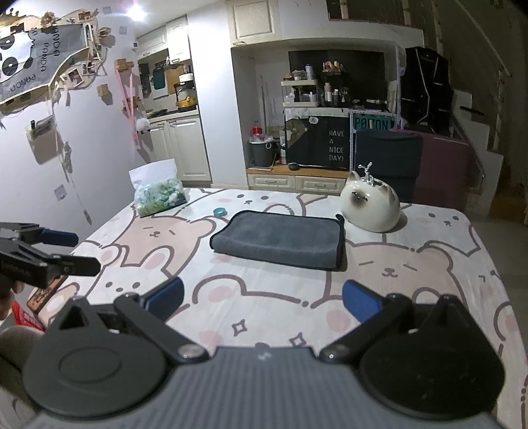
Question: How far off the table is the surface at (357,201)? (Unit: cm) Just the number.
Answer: 7.0

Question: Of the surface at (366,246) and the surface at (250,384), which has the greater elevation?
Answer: surface at (250,384)

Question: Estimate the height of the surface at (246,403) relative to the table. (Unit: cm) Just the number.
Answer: 30.5

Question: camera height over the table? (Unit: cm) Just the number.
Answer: 35.6

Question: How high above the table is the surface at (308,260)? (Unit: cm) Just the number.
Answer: 1.6

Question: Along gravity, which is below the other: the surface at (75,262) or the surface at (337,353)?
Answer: surface at (75,262)

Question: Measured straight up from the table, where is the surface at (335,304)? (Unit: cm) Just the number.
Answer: 0.0

